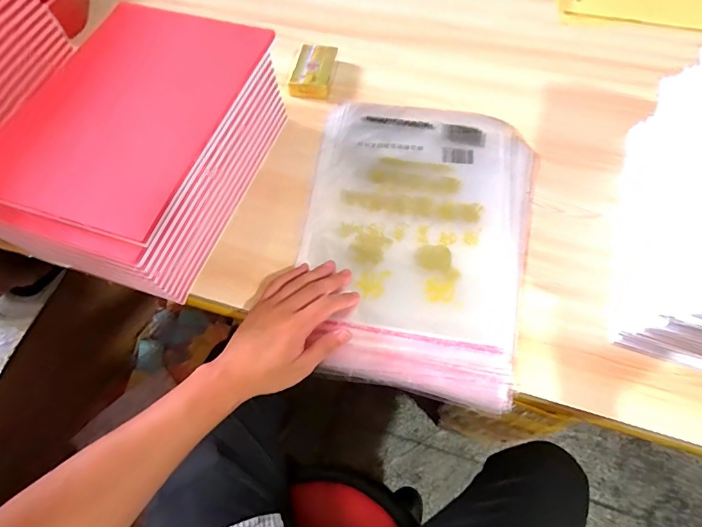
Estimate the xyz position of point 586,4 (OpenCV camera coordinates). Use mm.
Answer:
(378, -415, 687)

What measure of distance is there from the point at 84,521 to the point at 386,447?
875mm

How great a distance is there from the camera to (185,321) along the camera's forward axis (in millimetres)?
1134

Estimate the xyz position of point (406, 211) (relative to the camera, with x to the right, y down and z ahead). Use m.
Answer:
(0.066, -0.062, 0.510)

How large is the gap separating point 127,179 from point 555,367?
494mm

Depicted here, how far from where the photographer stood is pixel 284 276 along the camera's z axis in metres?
0.464

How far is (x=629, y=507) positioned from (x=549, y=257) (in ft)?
2.964

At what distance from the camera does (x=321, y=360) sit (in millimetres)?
424

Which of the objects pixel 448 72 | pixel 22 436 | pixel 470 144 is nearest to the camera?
pixel 470 144

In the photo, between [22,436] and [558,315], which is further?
[22,436]

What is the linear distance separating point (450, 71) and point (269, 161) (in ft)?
1.100

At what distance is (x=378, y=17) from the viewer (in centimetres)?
74.3

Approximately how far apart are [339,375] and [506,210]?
0.275 metres

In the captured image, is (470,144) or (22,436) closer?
(470,144)

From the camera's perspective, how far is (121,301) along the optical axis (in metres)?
1.002

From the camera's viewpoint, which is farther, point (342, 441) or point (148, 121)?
point (342, 441)

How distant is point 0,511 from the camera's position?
0.325 metres

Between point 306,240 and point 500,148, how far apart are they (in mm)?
276

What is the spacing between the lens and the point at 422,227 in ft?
1.637

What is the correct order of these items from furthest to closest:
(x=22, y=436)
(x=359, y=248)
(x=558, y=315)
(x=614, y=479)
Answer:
(x=614, y=479)
(x=22, y=436)
(x=359, y=248)
(x=558, y=315)

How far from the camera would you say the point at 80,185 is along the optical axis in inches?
17.54

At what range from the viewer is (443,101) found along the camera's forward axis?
632 millimetres

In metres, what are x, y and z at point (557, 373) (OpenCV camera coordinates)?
(0.199, 0.106, 0.413)
